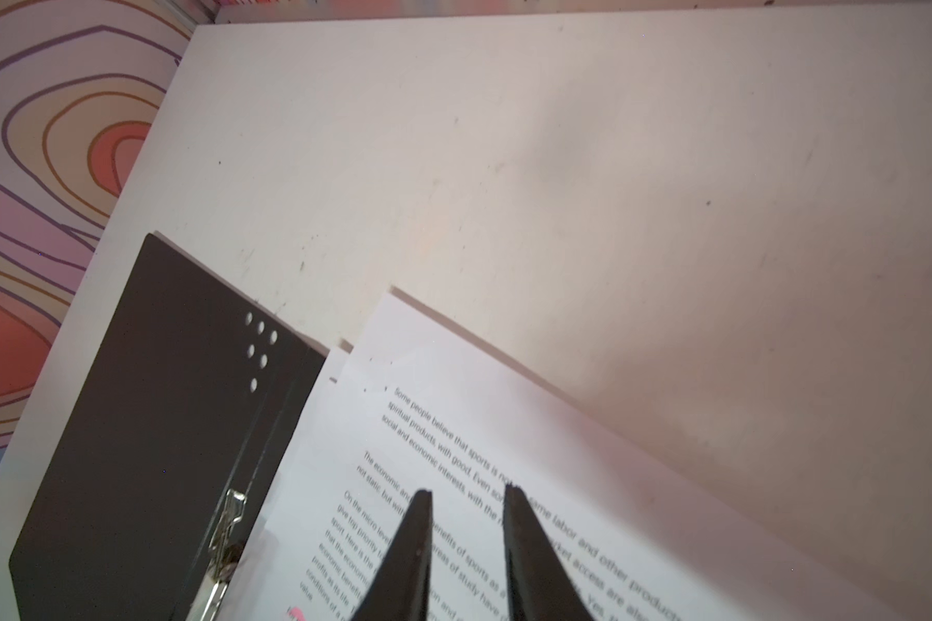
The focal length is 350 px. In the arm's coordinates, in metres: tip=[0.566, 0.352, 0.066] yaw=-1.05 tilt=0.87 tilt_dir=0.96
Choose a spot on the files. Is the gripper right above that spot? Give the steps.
Files: pixel (470, 420)
Going straight down, the gripper lands at: (515, 482)
Offset right in the image ≈ -0.018 m
Offset up in the image ≈ 0.021 m
Image right, in the arm's axes = (cos(yaw), sin(yaw)) = (cos(-1.05), sin(-1.05)) = (0.498, -0.867)
Image up, in the arm's axes = (-sin(yaw), cos(yaw)) = (0.867, 0.498)
Move = offset right · image right + offset up · image up = -0.018 · (0.498, -0.867) + 0.021 · (0.867, 0.498) = (0.009, 0.026) m
New position = tip + move = (0.566, 0.352) + (0.009, 0.026) = (0.575, 0.378) m
Length of the move = √(0.009² + 0.026²) = 0.028 m
Lined up (within 0.02 m)? 0.028 ≥ 0.02, so no
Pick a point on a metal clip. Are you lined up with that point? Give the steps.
Metal clip: pixel (229, 516)
Going straight down, the gripper lands at: (515, 482)
Offset right in the image ≈ -0.172 m
Offset up in the image ≈ -0.027 m
Image right, in the arm's axes = (cos(yaw), sin(yaw)) = (cos(-1.05), sin(-1.05)) = (0.498, -0.867)
Image up, in the arm's axes = (-sin(yaw), cos(yaw)) = (0.867, 0.498)
Move = offset right · image right + offset up · image up = -0.172 · (0.498, -0.867) + (-0.027) · (0.867, 0.498) = (-0.109, 0.136) m
New position = tip + move = (0.566, 0.352) + (-0.109, 0.136) = (0.457, 0.488) m
Length of the move = √((-0.109)² + 0.136²) = 0.174 m
Lined up (within 0.02 m)? 0.174 ≥ 0.02, so no
